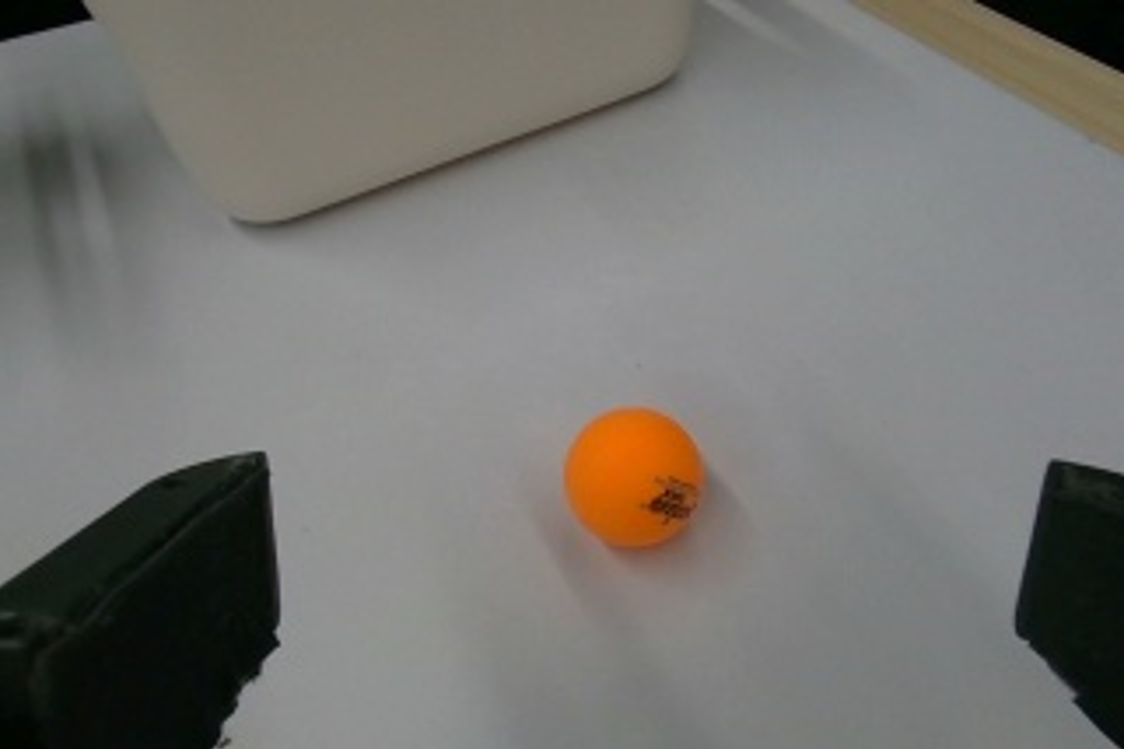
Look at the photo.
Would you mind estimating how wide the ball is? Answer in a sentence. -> In reality, the ball is 39 mm wide.
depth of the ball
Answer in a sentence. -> The ball appears at a camera distance of 206 mm.
